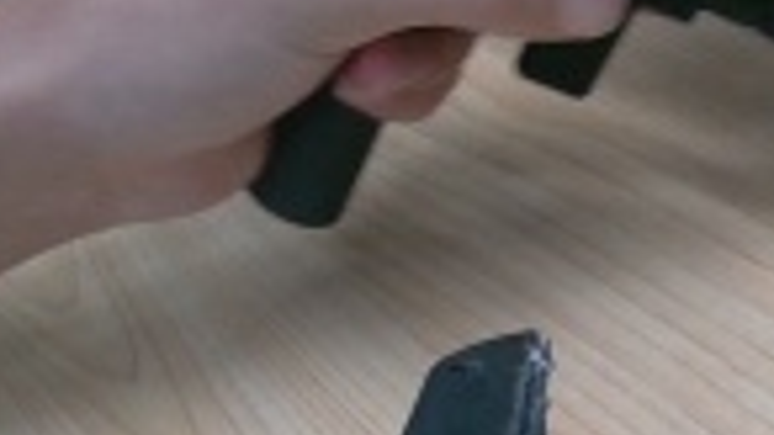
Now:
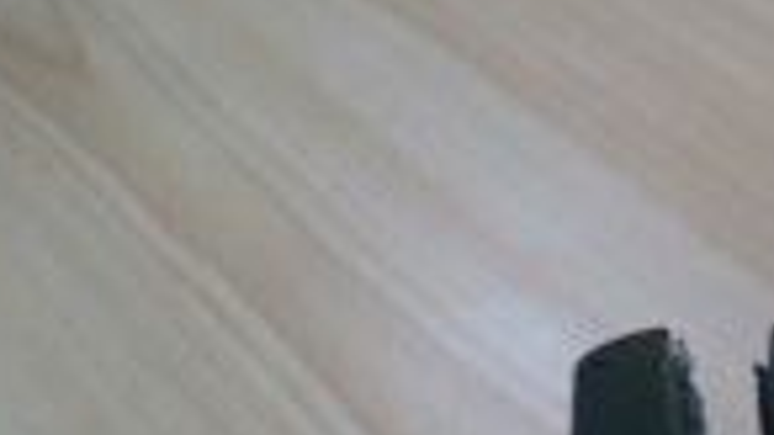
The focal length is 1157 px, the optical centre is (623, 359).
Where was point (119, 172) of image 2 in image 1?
out of view
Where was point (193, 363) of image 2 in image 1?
out of view
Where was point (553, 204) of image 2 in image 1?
out of view
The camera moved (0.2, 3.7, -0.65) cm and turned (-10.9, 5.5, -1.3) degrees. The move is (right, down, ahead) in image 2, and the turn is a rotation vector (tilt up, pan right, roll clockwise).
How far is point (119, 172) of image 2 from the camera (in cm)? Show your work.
Match in image 1: out of view, so can't triangulate
Depth ≈ 22.8 cm
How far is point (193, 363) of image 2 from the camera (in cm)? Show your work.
Match in image 1: out of view, so can't triangulate
Depth ≈ 20.2 cm
